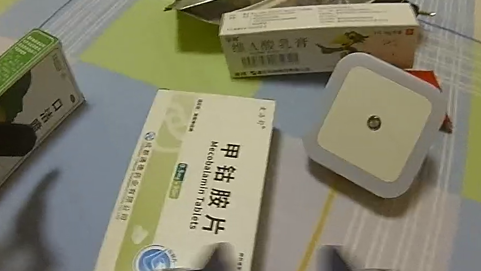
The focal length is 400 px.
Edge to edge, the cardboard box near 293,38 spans 4.4 cm.
